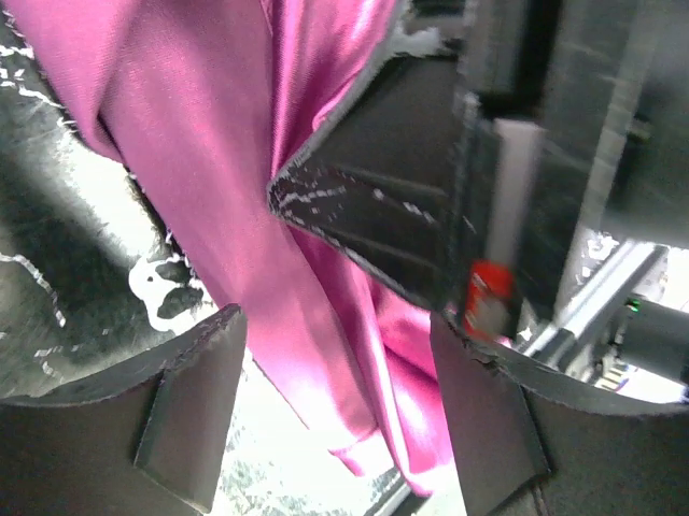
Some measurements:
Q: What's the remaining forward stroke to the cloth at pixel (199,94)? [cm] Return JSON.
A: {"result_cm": 4.2}
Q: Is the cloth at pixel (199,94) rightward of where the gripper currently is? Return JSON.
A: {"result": false}
